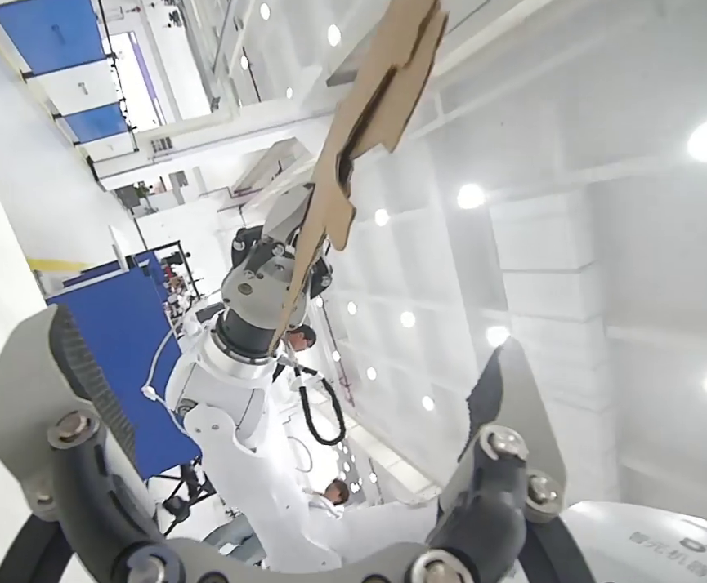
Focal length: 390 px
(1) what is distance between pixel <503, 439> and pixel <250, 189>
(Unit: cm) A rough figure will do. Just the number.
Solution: 803
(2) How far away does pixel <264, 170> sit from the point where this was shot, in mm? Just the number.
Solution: 7687
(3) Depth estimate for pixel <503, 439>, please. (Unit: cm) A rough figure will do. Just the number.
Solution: 9
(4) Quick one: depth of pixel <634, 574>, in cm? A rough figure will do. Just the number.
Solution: 32
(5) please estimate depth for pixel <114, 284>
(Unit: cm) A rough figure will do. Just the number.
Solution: 98
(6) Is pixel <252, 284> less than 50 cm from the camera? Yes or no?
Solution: Yes.
